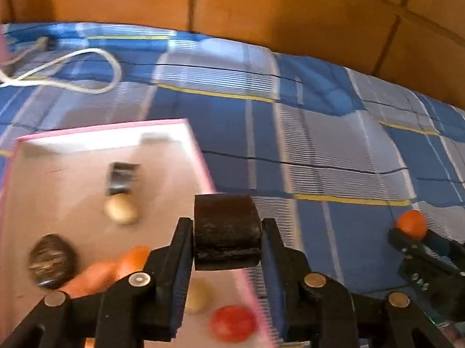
Query: Suppose the dark round fruit at pixel (51, 260) and the dark brown blocky fruit at pixel (226, 230) swapped positions. From the camera's view, which side of the dark brown blocky fruit at pixel (226, 230) would the dark round fruit at pixel (51, 260) sit on, right or left?
Result: right
Query: From the camera's view, the space between the dark round fruit at pixel (51, 260) and the red tomato at pixel (233, 324) lies on which side of the red tomato at pixel (233, 324), right or left?
Result: left
